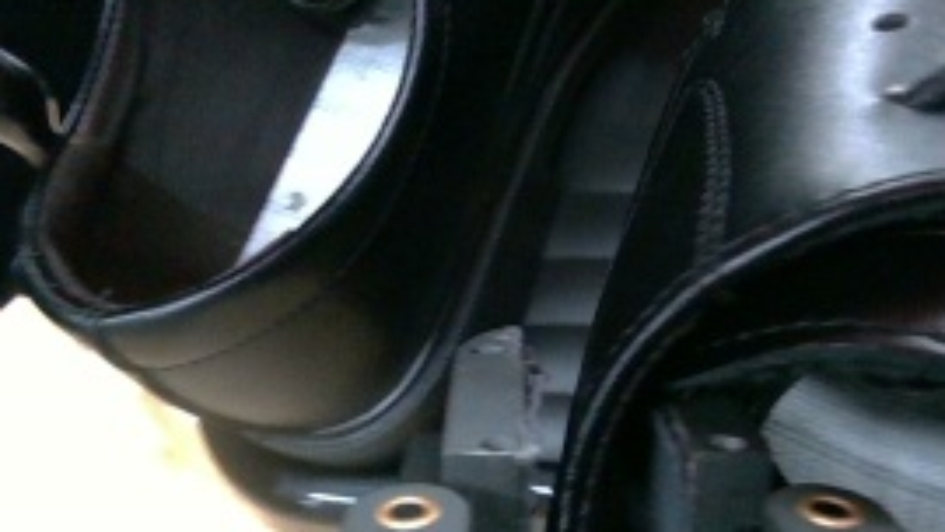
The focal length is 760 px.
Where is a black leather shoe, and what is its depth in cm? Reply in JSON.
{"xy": [288, 330], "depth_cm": 13.7}
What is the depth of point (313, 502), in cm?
19.2
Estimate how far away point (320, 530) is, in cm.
19.5
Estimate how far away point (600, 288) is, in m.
0.204
